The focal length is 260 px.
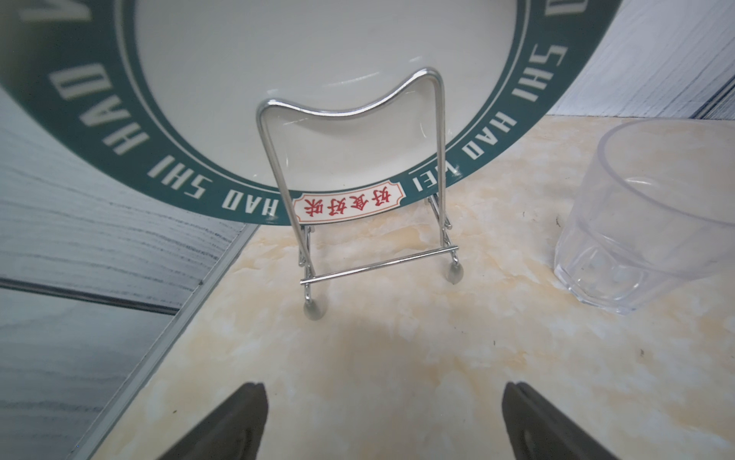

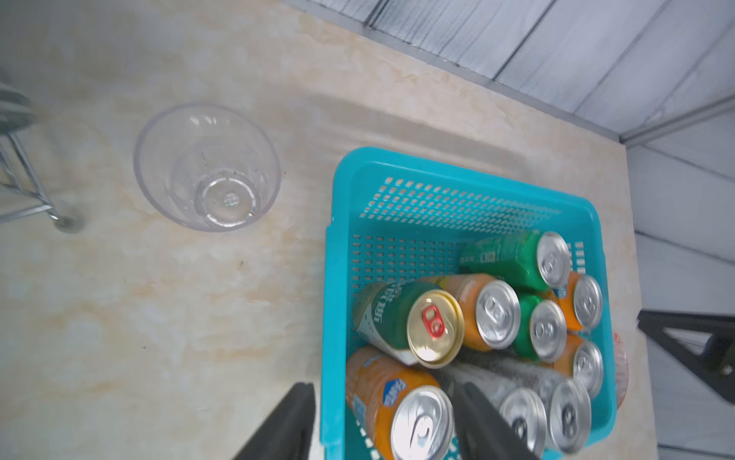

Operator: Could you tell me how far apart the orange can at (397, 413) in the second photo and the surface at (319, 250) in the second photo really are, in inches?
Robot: 6
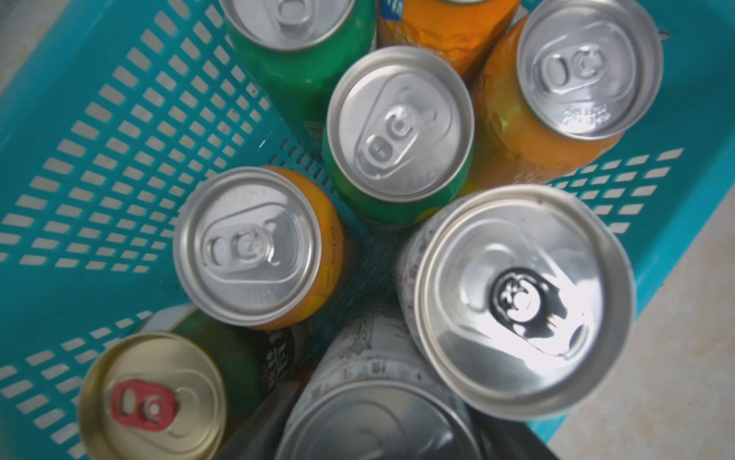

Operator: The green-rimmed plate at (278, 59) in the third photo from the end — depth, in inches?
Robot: 4
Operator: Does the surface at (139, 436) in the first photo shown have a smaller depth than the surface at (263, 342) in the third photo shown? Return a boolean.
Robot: false
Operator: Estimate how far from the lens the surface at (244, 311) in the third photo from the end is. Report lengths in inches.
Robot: 8
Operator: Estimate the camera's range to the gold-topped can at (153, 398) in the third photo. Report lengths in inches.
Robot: 4
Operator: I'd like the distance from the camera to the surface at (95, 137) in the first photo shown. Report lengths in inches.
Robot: 3
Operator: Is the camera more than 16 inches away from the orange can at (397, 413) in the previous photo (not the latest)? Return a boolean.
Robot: false
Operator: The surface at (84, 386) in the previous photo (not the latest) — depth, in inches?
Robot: 8
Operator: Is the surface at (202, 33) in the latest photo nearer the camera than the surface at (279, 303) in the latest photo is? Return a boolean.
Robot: false
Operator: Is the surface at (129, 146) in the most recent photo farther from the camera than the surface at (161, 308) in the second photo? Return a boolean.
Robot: false
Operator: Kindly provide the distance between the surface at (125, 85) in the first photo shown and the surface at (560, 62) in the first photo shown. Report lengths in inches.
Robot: 6
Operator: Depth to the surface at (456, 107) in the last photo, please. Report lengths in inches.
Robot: 3
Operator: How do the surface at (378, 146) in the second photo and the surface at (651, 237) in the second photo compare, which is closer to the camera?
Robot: surface at (378, 146) in the second photo
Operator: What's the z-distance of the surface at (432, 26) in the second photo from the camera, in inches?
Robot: 14
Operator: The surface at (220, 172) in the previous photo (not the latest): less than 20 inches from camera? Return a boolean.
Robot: true
